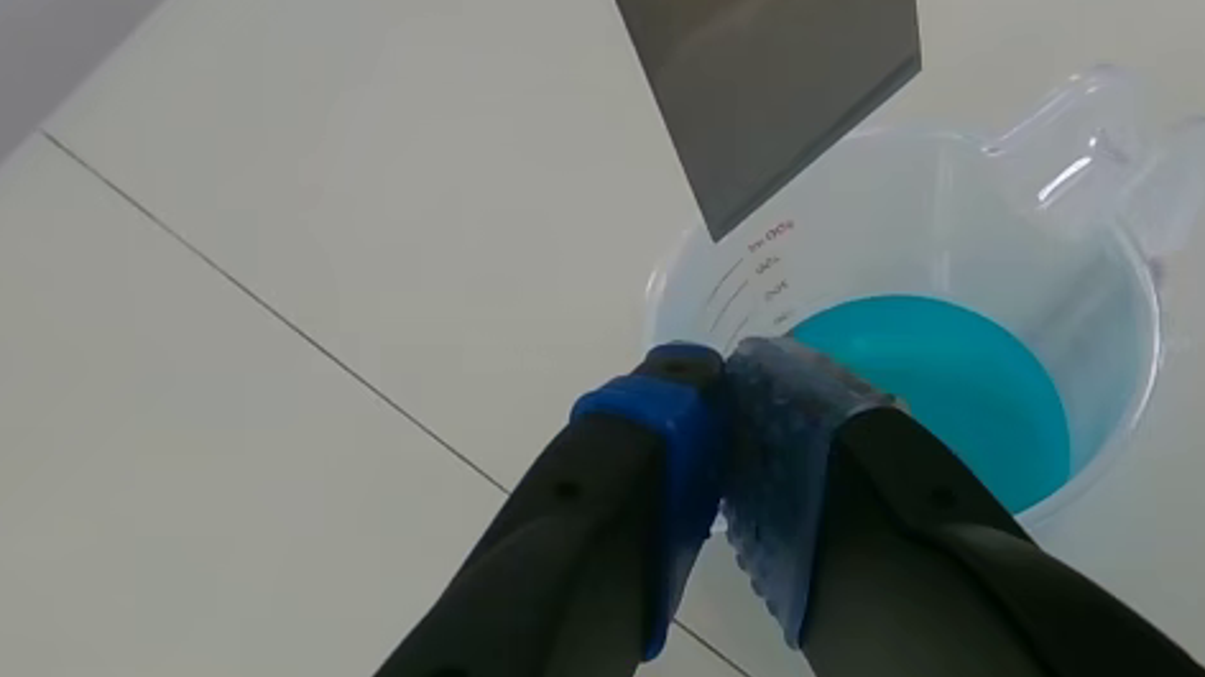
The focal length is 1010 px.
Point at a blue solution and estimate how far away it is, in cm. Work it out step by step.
Location: (940, 397)
Edges: (856, 299), (1070, 468)
Size in pixels = √((1070 - 856)² + (468 - 299)²) = 273 px
Real size ≈ 6.6 cm
Distance from the camera = focal length × real size / size in pixels = 1010 × 6.6 / 273 = 24.4 cm
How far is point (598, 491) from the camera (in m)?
0.094
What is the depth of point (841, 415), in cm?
10.7
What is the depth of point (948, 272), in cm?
24.0
